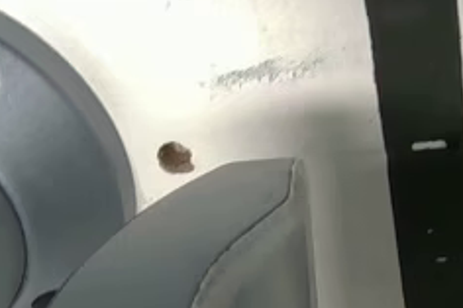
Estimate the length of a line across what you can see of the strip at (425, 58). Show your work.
True size ≈ 2.0 cm
Edges: (373, 63), (462, 55)
Apparent size = √((462 - 373)² + (63 - 55)²) = 89 px
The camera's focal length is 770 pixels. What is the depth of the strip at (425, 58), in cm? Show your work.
Distance = focal length × true size / apparent size = 770 × 2.0 / 89 = 17.3 cm
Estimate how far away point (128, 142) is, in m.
0.190
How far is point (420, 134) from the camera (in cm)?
18.4
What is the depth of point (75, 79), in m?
0.180
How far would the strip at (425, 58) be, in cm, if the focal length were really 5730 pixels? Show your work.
Distance = focal length × true size / apparent size = 5730 × 2.0 / 89 = 128.8 cm
